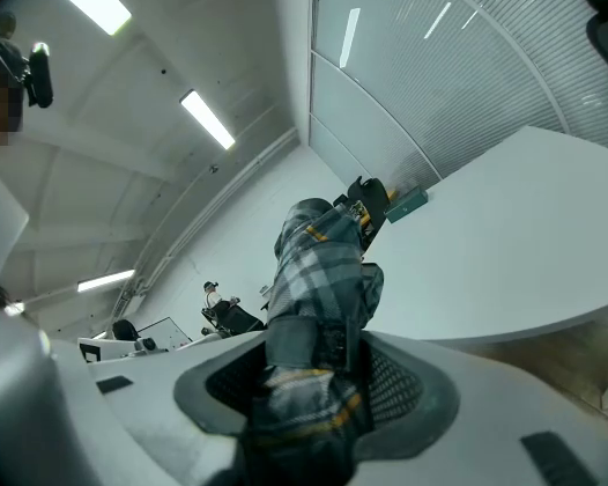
Is the spot at pixel column 225, row 233 located more distant from the camera compared to the spot at pixel column 299, row 107?
Yes.
Depth order question: does the spot at pixel column 176, row 286 come after the spot at pixel column 364, row 111 going away from the camera?
Yes.
For the spot at pixel column 242, row 315 and the spot at pixel column 275, row 179, which is farther from the camera?
spot at pixel column 275, row 179
